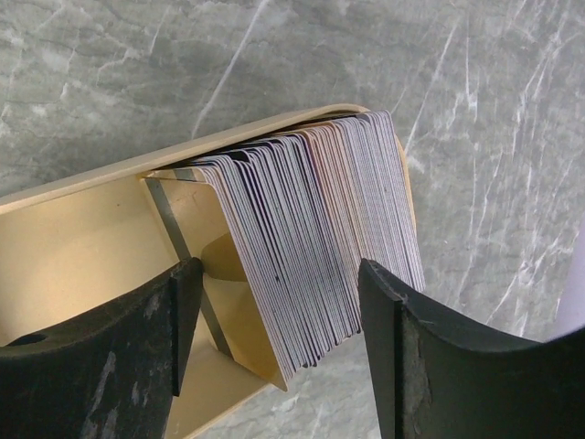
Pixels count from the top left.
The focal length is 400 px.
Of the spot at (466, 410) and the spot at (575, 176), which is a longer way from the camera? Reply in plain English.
Of the pair the spot at (466, 410) and the spot at (575, 176), the one farther out is the spot at (575, 176).
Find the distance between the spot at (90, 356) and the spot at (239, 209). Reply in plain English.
The distance from the spot at (90, 356) to the spot at (239, 209) is 61 millimetres.
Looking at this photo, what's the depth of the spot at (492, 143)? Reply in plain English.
The picture puts the spot at (492, 143) at a depth of 287 millimetres.
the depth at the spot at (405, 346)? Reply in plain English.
Along the camera's viewing axis, the spot at (405, 346) is 88 millimetres out.
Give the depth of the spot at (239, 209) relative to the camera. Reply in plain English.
Looking through the camera, the spot at (239, 209) is about 122 millimetres away.
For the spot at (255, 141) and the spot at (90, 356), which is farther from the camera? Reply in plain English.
Of the spot at (255, 141) and the spot at (90, 356), the more distant from the viewpoint is the spot at (255, 141).
